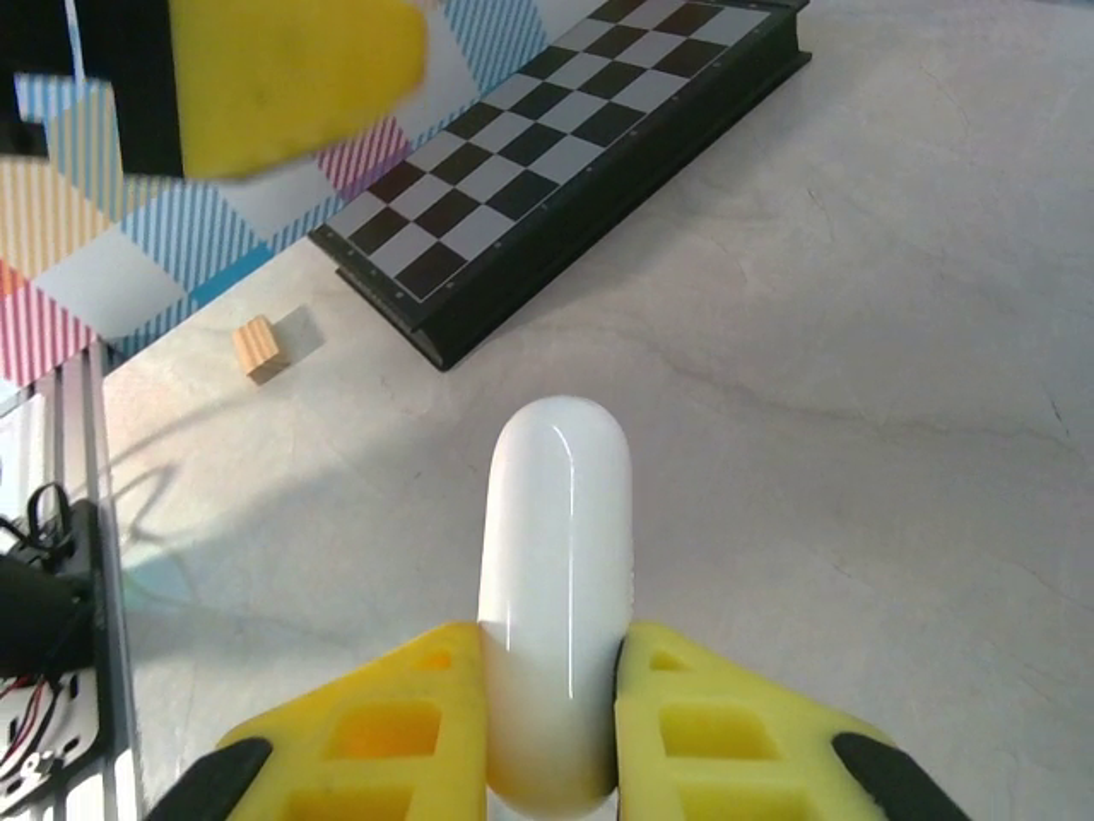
Relative to the small wooden block at x=260, y=348, is the glossy white charging case at x=556, y=546 on the left or the right in the image?
Answer:
right
In the image, does the small wooden block at x=260, y=348 appear up or down from the glossy white charging case at x=556, y=546?
Answer:
up
Measured from the chessboard at x=563, y=154, is the glossy white charging case at x=556, y=546 up or down in the camera frame?
Answer:
down
With the gripper camera view in mind, would the small wooden block at x=260, y=348 be narrower than 1.6 centimeters?
Answer:
no
Is the chessboard at x=563, y=154 on the right-hand or left-hand side of the small wooden block at x=260, y=348 in this picture?
Answer:
right
i need to know: does the glossy white charging case at x=556, y=546 go farther from the camera or closer to the camera when it's moved to the small wooden block at x=260, y=348?
Answer:
farther
